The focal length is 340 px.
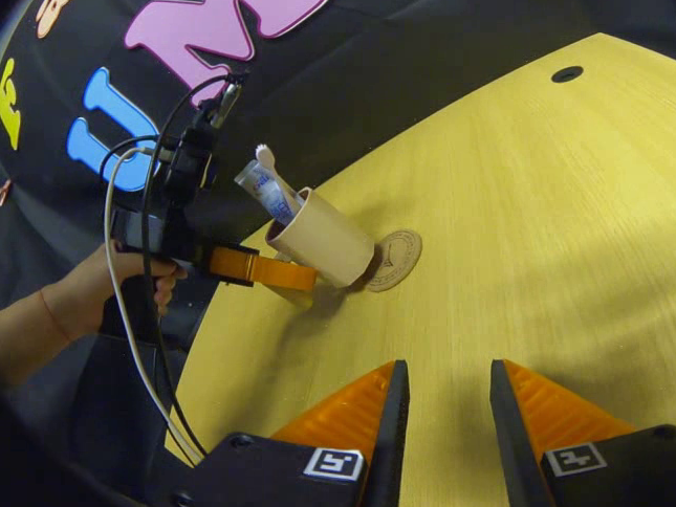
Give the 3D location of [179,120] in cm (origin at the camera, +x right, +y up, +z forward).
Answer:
(-36.3, 29.8, 61.9)

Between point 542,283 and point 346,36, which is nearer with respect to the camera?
point 542,283

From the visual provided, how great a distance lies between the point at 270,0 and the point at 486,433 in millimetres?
687

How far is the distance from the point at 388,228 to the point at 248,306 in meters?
0.371

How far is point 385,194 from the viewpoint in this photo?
1.670 feet

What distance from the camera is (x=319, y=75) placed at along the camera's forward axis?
53.4 centimetres

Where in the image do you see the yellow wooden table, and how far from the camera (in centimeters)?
(650, 250), 15.1 centimeters

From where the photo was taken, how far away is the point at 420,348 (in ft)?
0.889

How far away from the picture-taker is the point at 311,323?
0.434m

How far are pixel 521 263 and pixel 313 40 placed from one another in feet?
1.715

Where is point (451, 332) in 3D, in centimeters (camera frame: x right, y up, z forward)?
(8.9, -7.5, 25.7)

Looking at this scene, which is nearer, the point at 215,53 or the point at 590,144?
the point at 590,144

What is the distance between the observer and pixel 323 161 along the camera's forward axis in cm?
71.9

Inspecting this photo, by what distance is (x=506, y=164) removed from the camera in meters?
0.330

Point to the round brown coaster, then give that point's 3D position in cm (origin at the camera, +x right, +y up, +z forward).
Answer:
(397, 252), at (6.9, 0.0, 38.4)

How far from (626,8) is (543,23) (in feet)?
0.611

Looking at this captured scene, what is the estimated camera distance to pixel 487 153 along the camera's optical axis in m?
0.372

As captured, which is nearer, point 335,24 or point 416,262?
point 416,262

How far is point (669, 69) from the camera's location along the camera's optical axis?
0.184 meters
